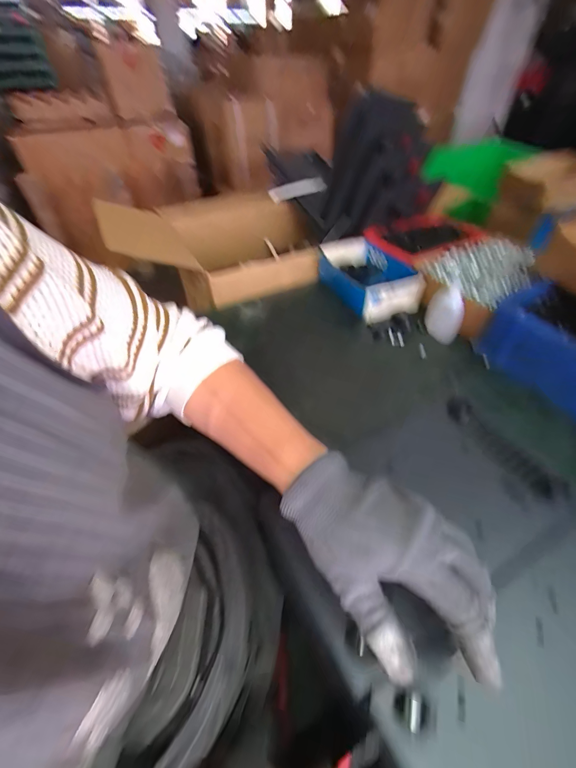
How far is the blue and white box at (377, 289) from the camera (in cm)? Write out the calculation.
Endpoints: (320, 247), (418, 308)
True span: about 19.7 cm
Apparent span = sqrt((418 - 320)^2 + (308 - 247)^2) = 115 px
Focal length: about 320 px
Depth = focal length * true span / apparent span = 320 * 19.7 / 115 = 54.8 cm
